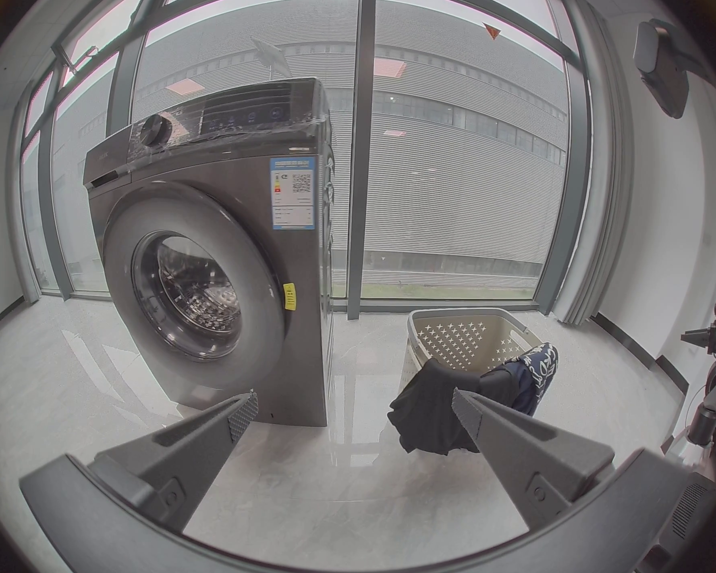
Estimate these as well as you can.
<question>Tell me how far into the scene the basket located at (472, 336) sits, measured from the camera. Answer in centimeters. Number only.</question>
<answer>66.1</answer>
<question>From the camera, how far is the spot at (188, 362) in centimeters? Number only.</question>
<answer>41.7</answer>
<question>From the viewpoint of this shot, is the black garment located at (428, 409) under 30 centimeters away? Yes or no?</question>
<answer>no</answer>
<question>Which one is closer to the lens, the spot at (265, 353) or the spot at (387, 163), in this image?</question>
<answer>spot at (265, 353)</answer>
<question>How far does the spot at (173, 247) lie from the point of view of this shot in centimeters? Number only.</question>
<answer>34.1</answer>
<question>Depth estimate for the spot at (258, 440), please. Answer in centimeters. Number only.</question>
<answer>50.8</answer>
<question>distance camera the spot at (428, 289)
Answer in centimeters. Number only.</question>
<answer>129.6</answer>
